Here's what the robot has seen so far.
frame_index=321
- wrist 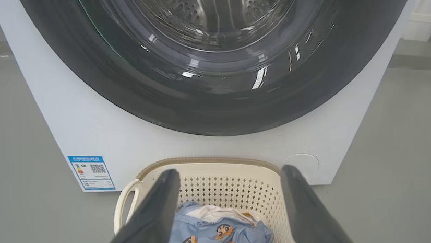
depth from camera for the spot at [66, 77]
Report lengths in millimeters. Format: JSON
{"answer_mm": 394}
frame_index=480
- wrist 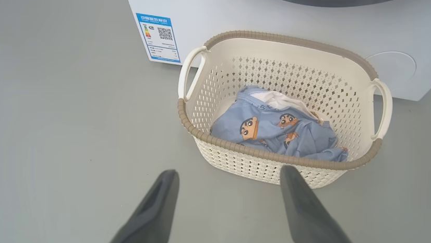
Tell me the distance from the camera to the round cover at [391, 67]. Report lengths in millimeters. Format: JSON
{"answer_mm": 428}
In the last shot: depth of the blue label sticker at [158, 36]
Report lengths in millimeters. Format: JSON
{"answer_mm": 493}
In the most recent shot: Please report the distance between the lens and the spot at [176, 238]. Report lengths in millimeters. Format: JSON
{"answer_mm": 391}
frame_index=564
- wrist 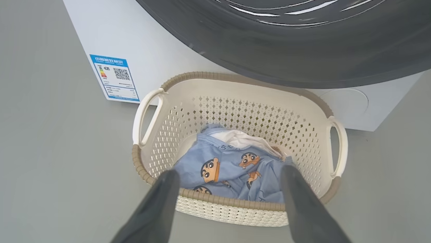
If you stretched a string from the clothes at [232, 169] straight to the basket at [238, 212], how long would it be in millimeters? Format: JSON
{"answer_mm": 69}
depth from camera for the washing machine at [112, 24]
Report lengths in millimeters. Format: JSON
{"answer_mm": 396}
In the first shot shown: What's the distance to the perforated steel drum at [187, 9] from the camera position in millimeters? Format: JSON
{"answer_mm": 382}
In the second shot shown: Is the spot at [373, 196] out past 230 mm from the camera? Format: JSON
{"answer": true}
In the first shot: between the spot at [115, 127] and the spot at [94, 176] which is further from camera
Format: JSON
{"answer": "spot at [94, 176]"}
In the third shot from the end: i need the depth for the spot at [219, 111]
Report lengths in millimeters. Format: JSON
{"answer_mm": 404}
